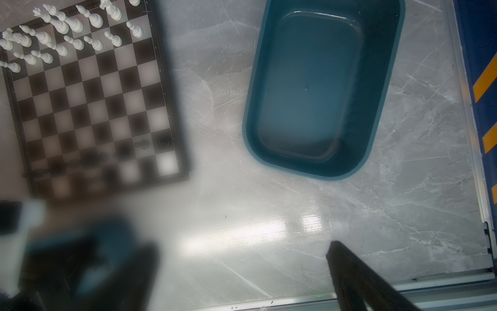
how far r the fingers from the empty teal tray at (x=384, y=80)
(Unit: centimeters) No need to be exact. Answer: Approx. 24 cm.
